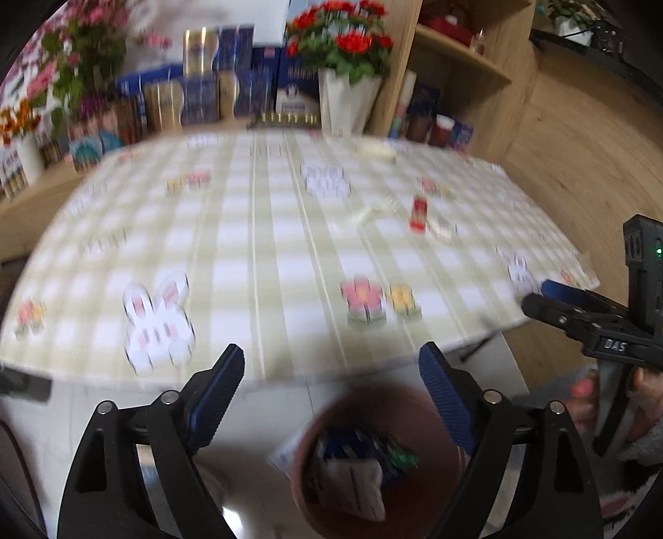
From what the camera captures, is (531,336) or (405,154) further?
(531,336)

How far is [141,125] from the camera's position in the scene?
544mm

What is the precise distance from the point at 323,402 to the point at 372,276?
1.629 ft

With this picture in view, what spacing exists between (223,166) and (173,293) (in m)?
0.269

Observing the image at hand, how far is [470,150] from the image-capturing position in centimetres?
78.3

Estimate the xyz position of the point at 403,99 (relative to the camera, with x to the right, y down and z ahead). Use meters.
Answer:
(0.213, -0.506, 0.584)

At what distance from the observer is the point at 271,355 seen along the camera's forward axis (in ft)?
0.634

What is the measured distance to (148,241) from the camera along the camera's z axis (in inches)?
9.78

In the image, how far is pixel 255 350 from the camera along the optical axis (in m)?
0.193

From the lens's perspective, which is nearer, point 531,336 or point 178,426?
point 178,426

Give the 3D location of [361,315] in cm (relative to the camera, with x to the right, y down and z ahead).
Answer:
(3.0, 3.6, 23.2)

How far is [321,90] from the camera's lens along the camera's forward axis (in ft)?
1.860

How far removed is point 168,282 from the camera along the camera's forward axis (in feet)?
0.717

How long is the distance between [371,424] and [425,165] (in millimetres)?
585

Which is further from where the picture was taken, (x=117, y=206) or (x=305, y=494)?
(x=117, y=206)

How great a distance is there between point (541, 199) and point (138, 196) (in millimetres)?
1081

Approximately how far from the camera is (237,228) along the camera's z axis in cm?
28.2

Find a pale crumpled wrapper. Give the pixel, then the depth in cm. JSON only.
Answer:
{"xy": [352, 485], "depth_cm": 30.2}
